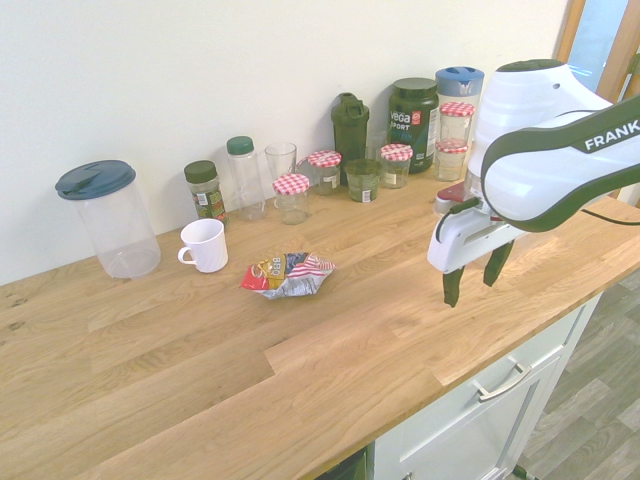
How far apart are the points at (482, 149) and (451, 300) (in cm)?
23.9
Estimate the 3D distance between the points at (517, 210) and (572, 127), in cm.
8.2
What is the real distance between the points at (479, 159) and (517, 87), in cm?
9.4
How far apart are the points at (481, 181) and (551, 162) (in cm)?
15.7
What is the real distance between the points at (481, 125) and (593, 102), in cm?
11.0
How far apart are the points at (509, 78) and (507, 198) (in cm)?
14.8
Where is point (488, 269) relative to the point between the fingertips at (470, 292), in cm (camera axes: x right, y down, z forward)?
3.1, -3.7, 0.5
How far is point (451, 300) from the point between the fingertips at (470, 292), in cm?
5.1
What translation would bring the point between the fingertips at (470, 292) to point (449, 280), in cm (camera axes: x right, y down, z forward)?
-5.1, -2.5, -5.2
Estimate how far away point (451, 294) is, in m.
0.60
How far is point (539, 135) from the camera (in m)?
0.34
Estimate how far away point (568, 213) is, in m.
0.35
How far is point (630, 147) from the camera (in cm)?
29.5
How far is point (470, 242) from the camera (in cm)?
52.5
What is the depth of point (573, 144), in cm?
32.3
